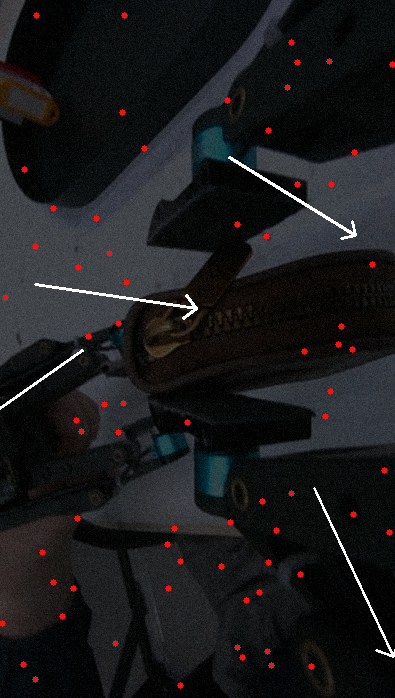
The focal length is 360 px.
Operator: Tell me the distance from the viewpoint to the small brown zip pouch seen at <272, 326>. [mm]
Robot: 94 mm
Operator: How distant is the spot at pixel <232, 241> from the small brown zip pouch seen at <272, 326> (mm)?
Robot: 35 mm
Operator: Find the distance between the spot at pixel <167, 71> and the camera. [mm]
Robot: 204 mm
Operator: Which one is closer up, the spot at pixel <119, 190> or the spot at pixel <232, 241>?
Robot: the spot at pixel <232, 241>
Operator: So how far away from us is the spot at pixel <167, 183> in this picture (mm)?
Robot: 252 mm
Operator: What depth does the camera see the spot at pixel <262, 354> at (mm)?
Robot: 95 mm
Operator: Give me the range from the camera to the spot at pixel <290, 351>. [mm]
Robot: 93 mm
